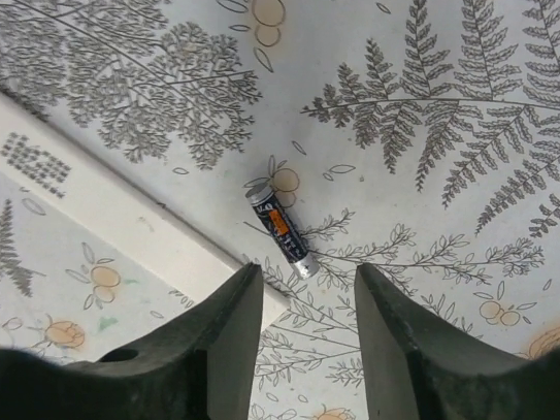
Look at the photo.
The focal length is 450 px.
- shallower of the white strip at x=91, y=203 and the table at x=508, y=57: the table
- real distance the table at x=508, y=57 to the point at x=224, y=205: 11.6 cm
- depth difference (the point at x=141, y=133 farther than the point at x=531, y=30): 3.2 cm
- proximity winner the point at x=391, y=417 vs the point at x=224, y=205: the point at x=391, y=417
